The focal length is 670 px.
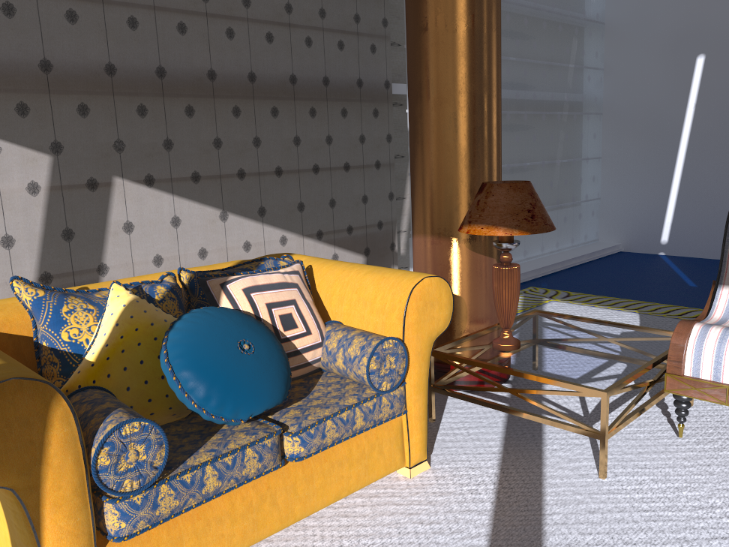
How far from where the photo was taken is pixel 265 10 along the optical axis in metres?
4.52

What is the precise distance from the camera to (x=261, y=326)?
238 centimetres

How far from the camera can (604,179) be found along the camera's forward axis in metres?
7.83

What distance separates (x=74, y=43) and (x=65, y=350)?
2187mm

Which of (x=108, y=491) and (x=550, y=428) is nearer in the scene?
(x=108, y=491)

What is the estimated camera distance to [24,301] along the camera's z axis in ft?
7.35

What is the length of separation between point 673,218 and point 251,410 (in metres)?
6.53

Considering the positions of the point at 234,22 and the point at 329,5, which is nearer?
the point at 234,22

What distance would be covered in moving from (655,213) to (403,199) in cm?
341

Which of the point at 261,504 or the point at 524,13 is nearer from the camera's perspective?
the point at 261,504

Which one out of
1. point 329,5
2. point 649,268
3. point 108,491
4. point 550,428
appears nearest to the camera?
point 108,491

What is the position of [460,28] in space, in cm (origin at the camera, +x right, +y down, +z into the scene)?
(47, -121, 327)

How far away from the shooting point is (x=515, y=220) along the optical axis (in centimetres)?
286

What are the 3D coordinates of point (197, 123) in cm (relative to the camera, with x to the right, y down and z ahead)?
(-106, -95, 426)

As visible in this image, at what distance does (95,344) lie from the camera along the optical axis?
2.20 meters

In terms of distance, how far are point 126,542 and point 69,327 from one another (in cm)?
73

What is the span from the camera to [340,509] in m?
2.49

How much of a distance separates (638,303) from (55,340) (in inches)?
176

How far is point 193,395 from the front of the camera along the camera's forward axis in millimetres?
2087

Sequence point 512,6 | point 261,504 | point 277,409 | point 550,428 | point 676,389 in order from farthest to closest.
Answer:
point 512,6 > point 550,428 > point 676,389 > point 277,409 > point 261,504

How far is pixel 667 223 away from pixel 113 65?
6.03 meters

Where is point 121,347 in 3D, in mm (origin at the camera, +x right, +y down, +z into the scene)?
(-782, 238, 2173)

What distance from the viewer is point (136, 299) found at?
230cm
